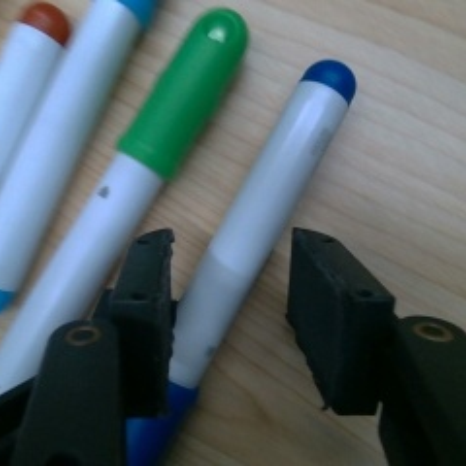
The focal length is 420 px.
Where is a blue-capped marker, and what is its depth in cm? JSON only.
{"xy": [257, 216], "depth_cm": 10.4}
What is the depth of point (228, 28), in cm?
10.4
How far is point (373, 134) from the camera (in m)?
0.12
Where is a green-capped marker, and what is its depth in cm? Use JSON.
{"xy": [183, 101], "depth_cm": 10.7}
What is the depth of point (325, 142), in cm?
10.7
